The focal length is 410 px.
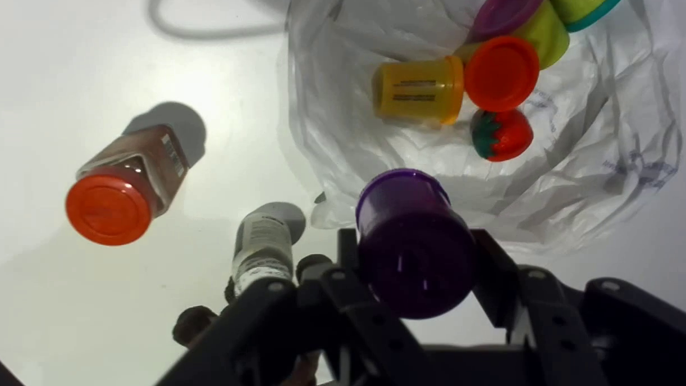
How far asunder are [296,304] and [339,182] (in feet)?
0.574

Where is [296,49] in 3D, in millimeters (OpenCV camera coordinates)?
(-30, -92, 264)

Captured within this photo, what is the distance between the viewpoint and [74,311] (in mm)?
366

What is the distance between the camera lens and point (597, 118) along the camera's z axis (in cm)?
32.8

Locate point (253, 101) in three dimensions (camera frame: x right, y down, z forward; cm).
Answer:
(-6.9, -7.1, 31.9)

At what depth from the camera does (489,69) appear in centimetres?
28.5

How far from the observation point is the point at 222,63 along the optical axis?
30.5cm

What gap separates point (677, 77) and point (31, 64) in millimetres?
458

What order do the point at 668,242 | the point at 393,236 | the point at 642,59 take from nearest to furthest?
the point at 393,236 < the point at 642,59 < the point at 668,242

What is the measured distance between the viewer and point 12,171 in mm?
310

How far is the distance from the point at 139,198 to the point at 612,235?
45.5 centimetres

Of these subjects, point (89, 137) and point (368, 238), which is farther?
point (89, 137)

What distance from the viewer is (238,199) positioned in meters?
0.349

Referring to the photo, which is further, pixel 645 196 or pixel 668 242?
pixel 668 242

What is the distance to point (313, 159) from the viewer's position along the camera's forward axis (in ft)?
0.925

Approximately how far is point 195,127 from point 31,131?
4.55 inches

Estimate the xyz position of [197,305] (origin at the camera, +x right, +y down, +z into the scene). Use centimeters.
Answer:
(-13.6, 10.6, 38.4)

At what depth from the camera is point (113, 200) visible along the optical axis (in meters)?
0.222

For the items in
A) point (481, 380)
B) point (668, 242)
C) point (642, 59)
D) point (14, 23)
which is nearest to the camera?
point (481, 380)

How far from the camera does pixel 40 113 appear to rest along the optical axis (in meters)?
0.298

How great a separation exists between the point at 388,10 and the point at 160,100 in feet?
0.599

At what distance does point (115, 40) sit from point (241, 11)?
9.0cm
